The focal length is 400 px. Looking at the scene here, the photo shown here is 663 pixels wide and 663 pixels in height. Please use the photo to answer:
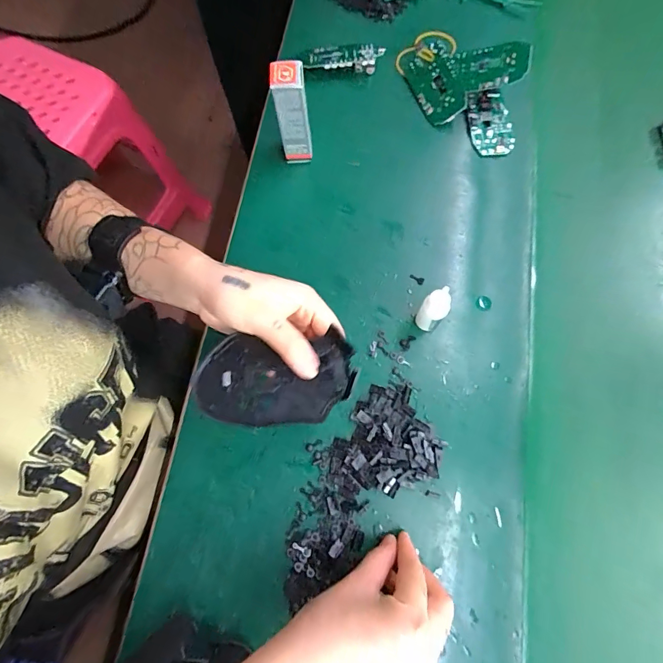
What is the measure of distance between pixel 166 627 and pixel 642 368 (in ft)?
1.535

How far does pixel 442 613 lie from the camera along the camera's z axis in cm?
26.3

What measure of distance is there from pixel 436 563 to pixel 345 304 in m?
0.232

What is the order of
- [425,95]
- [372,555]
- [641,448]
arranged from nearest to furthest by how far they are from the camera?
[372,555]
[641,448]
[425,95]

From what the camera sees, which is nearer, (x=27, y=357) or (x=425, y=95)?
(x=27, y=357)

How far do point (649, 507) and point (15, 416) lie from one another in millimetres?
471

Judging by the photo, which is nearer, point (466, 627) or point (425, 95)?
point (466, 627)

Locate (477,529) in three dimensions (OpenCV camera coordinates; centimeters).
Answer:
(11.9, 16.1, 32.5)

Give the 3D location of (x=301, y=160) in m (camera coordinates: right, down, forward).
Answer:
(-0.032, -0.182, 0.426)

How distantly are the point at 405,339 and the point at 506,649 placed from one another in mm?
249

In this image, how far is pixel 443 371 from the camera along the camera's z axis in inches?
14.29

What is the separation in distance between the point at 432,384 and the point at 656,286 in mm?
255

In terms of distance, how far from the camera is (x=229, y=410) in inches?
11.12

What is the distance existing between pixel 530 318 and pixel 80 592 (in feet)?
1.658

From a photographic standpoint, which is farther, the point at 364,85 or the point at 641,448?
the point at 364,85

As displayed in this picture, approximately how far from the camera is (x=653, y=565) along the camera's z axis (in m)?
0.326

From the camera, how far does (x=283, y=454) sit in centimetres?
34.3

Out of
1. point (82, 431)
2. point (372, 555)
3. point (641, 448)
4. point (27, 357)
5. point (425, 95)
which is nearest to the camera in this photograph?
point (27, 357)

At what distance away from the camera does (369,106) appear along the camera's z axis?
1.495 ft

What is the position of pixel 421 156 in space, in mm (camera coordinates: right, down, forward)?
(96, -188, 430)

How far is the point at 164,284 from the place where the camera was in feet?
1.066

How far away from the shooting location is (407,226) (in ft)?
1.331

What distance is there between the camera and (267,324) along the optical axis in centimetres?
28.4
